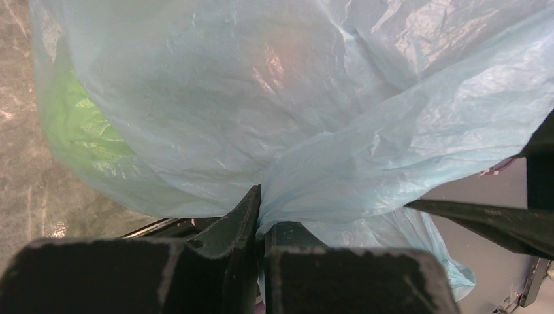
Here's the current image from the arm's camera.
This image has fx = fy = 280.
<question>Checking: how far is the spot at pixel (73, 137) from my camera right now? Round it.</question>
<answer>8 in.</answer>
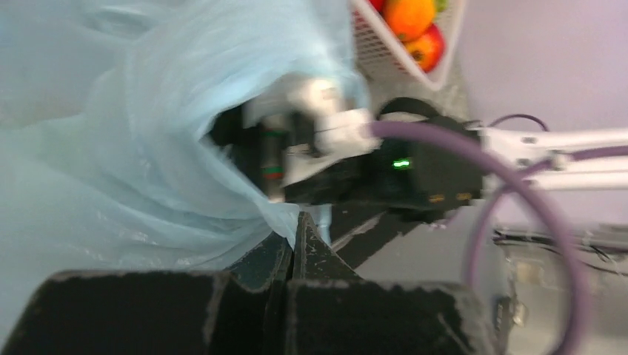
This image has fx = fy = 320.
<question>Checking: how far is the spot at pixel (446, 29) from my camera right now? Round it.</question>
<answer>20 in.</answer>
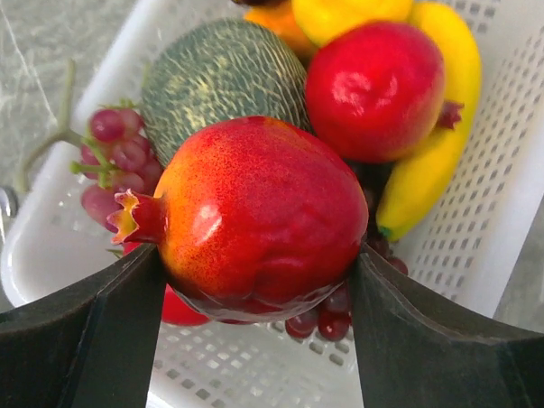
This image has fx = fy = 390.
<question>Checking: how far is the spot at pixel (315, 149) from my camera right now? Round it.</question>
<answer>5 in.</answer>
